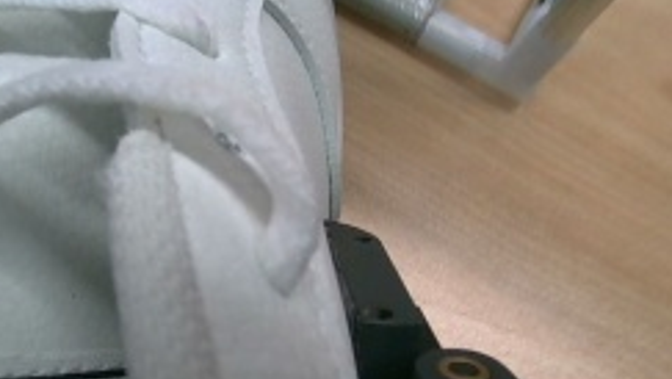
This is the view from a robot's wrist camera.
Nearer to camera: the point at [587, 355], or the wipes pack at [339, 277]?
Wipes pack not found.
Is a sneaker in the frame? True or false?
True.
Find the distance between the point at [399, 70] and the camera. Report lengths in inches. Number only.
7.1
